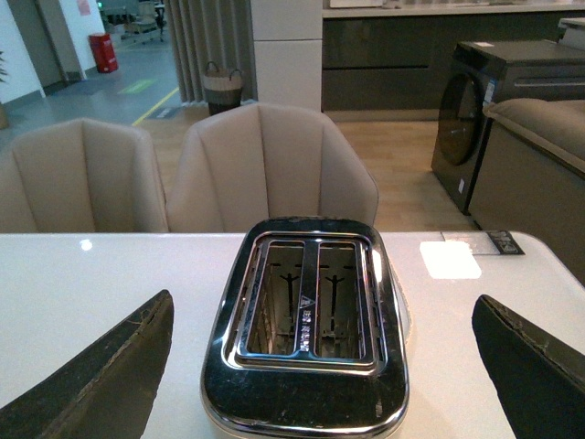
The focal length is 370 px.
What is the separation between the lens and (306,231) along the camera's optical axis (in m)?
0.395

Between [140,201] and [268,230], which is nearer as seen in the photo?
[268,230]

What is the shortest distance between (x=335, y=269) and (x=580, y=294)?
18.33 inches

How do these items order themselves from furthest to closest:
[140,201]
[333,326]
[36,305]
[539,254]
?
[140,201] > [539,254] > [36,305] > [333,326]

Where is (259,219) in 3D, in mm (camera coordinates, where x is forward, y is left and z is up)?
(928, 85, 9)

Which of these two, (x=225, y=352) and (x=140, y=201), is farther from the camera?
(x=140, y=201)

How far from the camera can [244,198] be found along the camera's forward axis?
89.9 centimetres

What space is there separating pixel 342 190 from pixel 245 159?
0.809 feet

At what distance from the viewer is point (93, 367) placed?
70mm

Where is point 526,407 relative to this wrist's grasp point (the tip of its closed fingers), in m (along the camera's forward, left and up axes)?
(-0.020, -0.045, -0.019)

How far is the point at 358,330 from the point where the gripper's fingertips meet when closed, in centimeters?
21.1

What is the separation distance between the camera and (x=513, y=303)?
0.572m

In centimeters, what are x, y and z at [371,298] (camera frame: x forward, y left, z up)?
(31.9, -6.9, -6.6)

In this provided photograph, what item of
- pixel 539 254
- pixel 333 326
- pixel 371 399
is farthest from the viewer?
pixel 539 254

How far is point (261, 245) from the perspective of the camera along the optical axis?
1.277ft

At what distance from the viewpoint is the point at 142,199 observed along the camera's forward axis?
78.6cm

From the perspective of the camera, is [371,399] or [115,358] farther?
[371,399]

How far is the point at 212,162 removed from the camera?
2.798 ft

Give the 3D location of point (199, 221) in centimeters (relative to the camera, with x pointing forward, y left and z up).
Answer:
(82.7, 21.1, 0.4)

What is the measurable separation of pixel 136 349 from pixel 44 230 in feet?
3.218

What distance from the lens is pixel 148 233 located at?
75.7 centimetres

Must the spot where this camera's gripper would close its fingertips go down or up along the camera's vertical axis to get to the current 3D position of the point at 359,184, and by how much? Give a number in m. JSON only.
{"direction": "up", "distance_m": 0.115}

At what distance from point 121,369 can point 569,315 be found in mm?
670

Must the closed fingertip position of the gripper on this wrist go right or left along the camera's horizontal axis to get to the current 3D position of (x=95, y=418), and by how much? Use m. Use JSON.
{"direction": "left", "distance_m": 0.045}

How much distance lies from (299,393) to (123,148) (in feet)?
2.453

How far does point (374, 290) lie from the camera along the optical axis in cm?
32.6

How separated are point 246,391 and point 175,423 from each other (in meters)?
0.228
